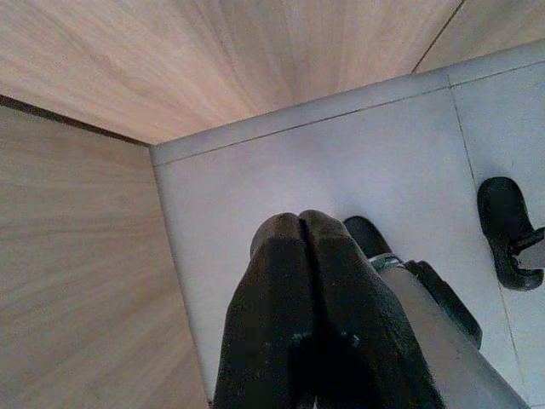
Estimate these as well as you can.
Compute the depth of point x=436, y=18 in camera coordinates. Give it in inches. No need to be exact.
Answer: 15 inches.
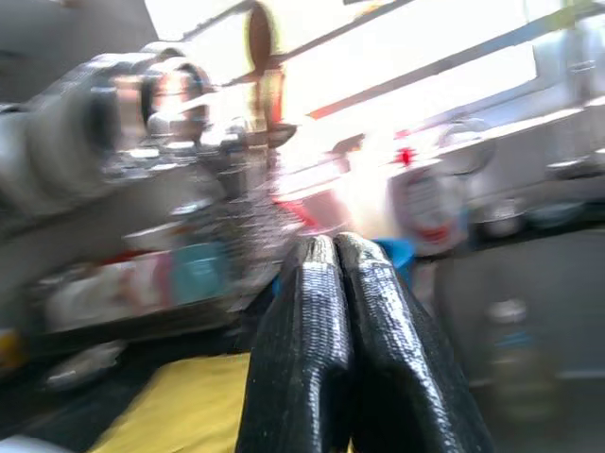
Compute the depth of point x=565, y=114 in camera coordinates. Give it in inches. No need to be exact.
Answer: 19 inches.
